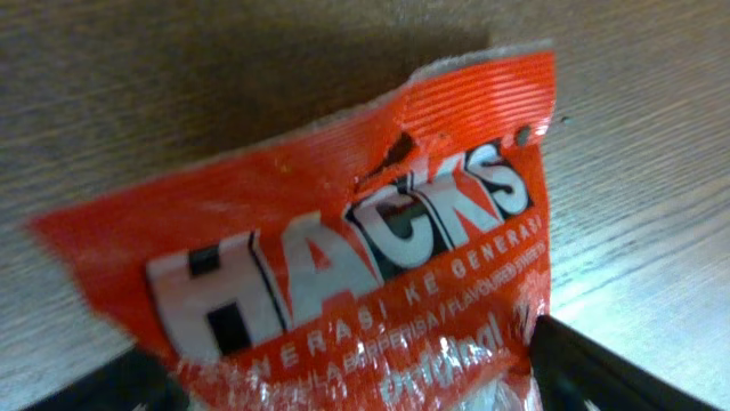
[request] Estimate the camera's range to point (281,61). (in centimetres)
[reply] 8.9
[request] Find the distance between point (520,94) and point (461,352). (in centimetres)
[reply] 6.3
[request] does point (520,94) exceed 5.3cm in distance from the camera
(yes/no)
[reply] yes
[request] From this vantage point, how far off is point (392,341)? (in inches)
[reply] 2.8
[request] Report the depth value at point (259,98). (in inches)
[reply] 3.5
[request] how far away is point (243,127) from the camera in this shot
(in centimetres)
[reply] 9.0
